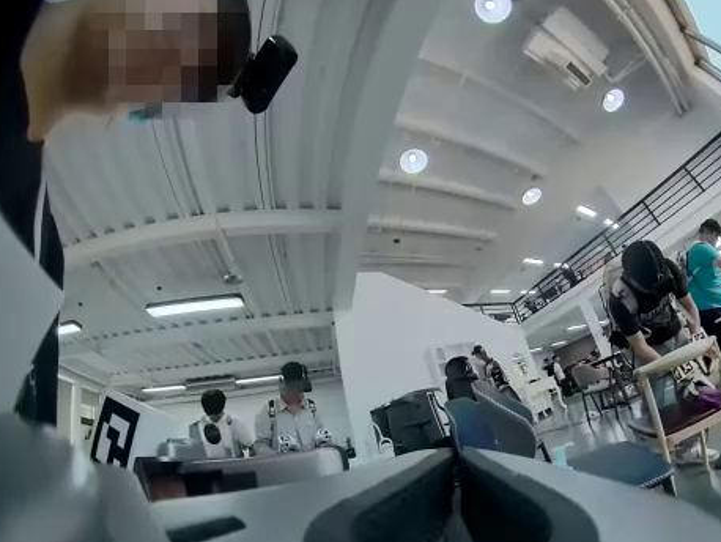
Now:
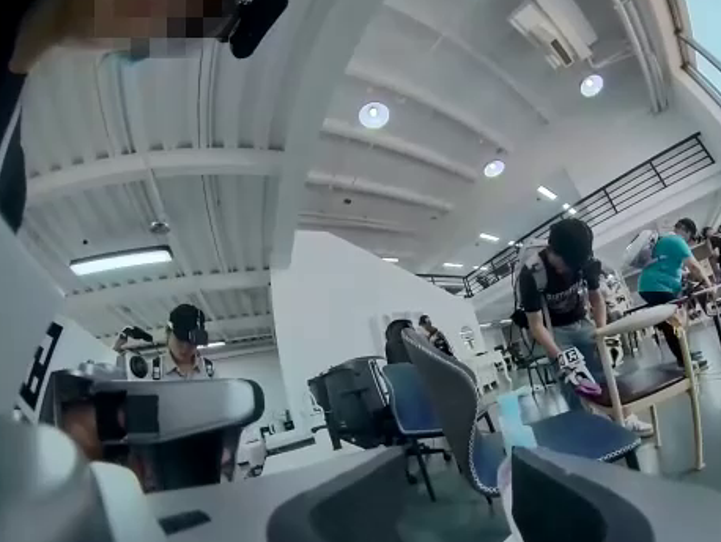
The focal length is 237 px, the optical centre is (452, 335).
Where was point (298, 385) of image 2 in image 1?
[362, 416]
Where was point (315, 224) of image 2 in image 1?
[368, 264]
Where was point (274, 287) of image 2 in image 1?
[337, 326]
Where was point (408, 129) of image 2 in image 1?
[446, 169]
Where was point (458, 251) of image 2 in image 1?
[505, 277]
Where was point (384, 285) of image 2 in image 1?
[437, 320]
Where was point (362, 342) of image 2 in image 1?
[420, 374]
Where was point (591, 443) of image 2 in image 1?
[632, 472]
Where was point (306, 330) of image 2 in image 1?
[368, 365]
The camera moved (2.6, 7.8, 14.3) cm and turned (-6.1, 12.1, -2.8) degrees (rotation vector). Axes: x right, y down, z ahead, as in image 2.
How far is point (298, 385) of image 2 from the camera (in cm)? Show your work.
Match in image 1: (362, 416)
Lens distortion: too large to triangulate
Depth: about 237.3 cm
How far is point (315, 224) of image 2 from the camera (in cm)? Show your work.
Match in image 1: (368, 264)
Lens distortion: too large to triangulate
Depth: about 594.8 cm
